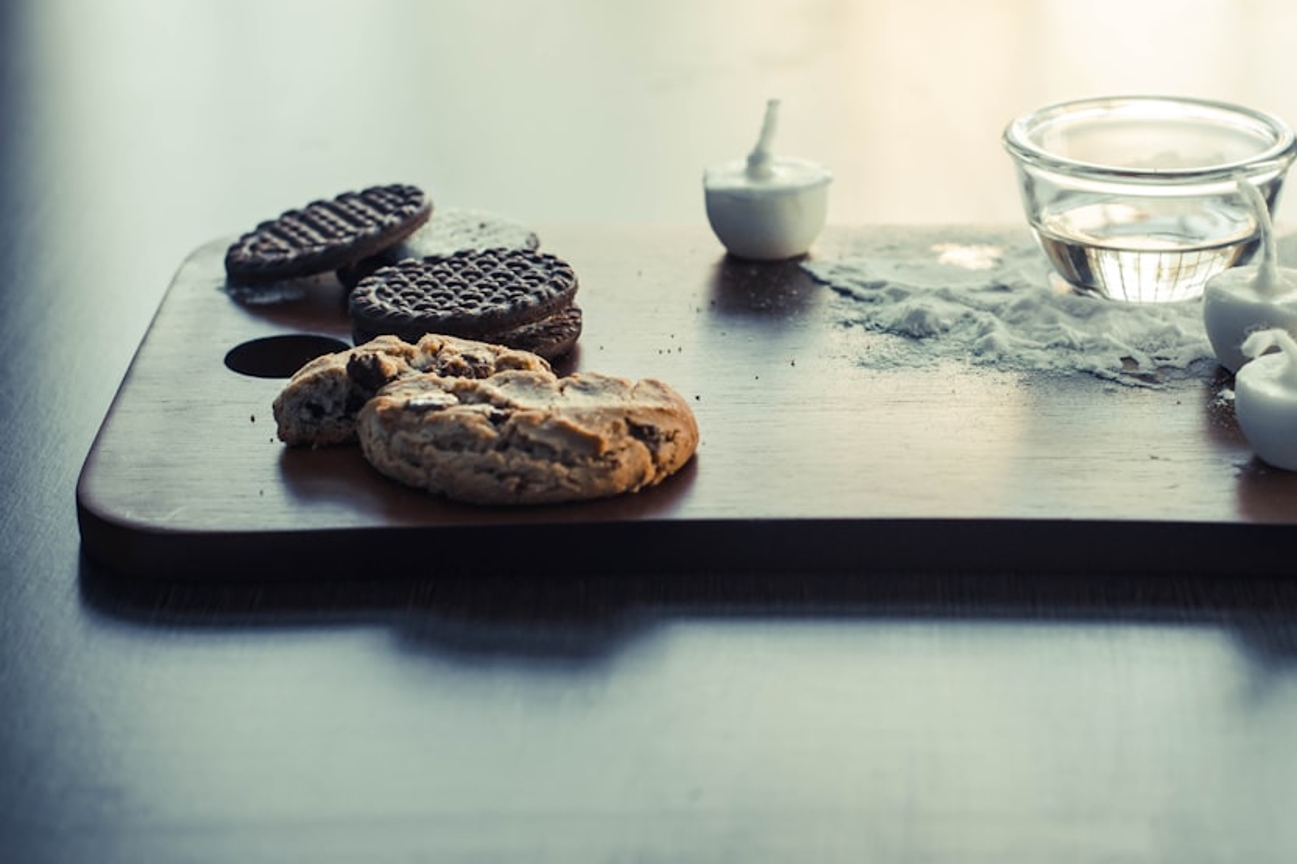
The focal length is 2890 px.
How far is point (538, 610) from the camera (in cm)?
58.2
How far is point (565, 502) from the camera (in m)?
0.604
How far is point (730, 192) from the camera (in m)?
0.756
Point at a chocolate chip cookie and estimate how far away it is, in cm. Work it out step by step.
Location: (526, 435)
Endpoints: (357, 435), (697, 435)
Size in pixels = 697 - 357 = 340 px
True size: about 7.2 cm
Depth = focal length * true size / size in pixels = 2890 * 7.2 / 340 = 61.2 cm
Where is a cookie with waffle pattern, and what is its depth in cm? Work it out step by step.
Location: (462, 293)
Endpoints: (346, 308), (577, 281)
Size in pixels = sqrt((577 - 346)^2 + (308 - 281)^2) = 233 px
True size: about 5.6 cm
Depth = focal length * true size / size in pixels = 2890 * 5.6 / 233 = 69.5 cm
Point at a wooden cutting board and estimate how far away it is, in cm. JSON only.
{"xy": [770, 443], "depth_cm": 63.8}
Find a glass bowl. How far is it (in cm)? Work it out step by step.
Location: (1148, 191)
Endpoints: (1023, 197), (1282, 181)
Size in pixels = sqrt((1282 - 1023)^2 + (197 - 181)^2) = 259 px
True size: about 6.5 cm
Depth = focal length * true size / size in pixels = 2890 * 6.5 / 259 = 72.5 cm
